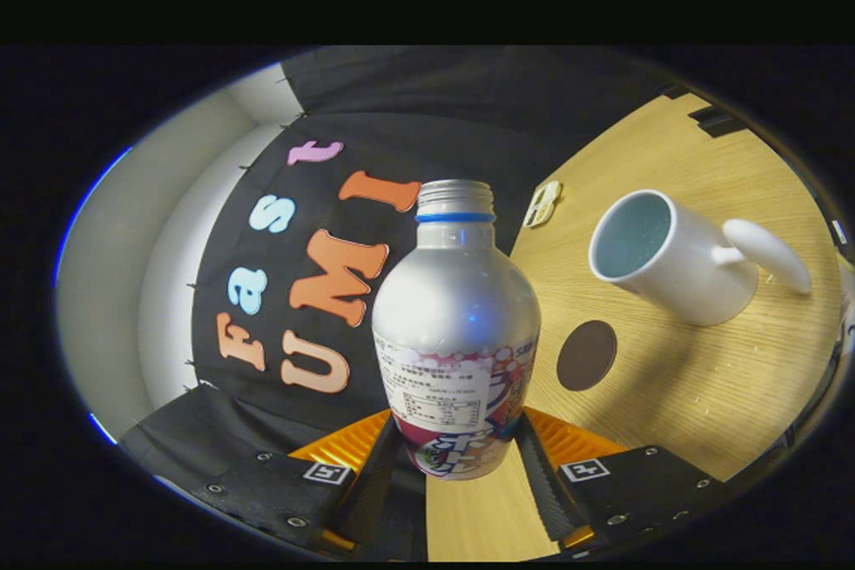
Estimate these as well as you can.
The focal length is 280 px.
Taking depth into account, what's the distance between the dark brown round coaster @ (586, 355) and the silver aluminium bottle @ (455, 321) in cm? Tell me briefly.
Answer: Around 18.2 centimeters, point to point.
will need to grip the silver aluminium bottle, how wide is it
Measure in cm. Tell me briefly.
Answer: The silver aluminium bottle: about 5.8 centimeters.
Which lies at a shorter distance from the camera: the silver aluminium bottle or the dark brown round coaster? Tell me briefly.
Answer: the silver aluminium bottle
